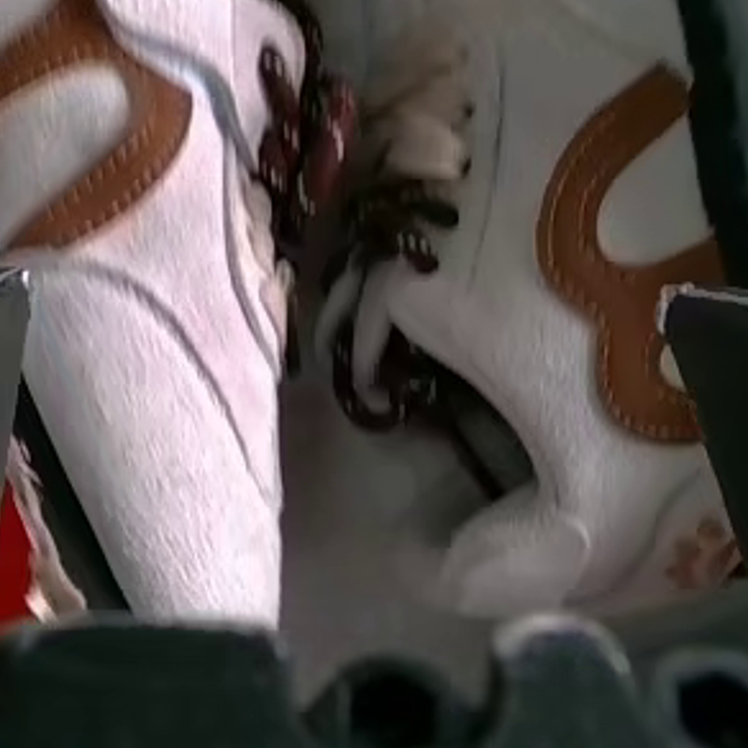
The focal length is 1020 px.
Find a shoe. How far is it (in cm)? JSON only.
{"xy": [528, 216], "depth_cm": 16.2}
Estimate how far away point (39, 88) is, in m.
0.16
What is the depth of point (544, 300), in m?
0.16
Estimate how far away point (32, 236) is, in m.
0.15
